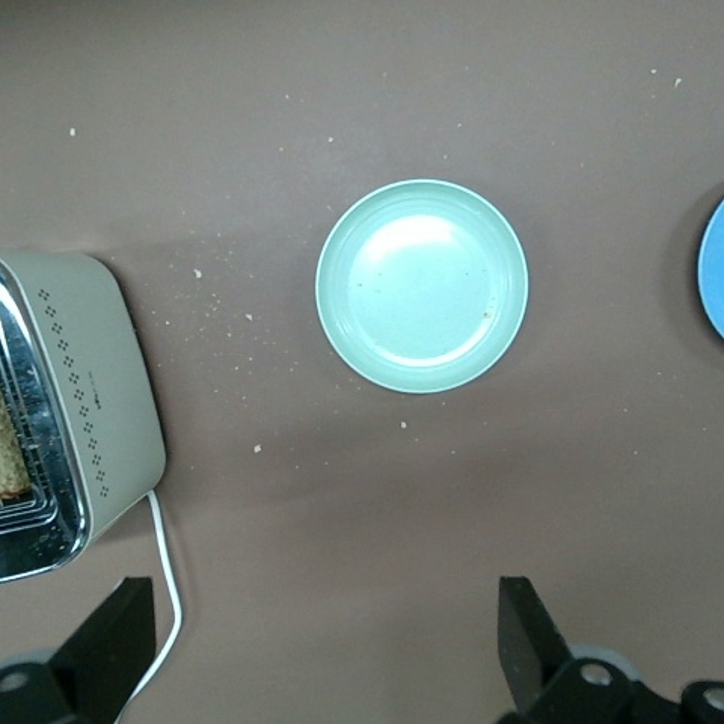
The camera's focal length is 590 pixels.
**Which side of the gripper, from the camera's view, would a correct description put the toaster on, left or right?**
Left.

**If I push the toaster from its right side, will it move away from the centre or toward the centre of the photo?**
Away from the centre.

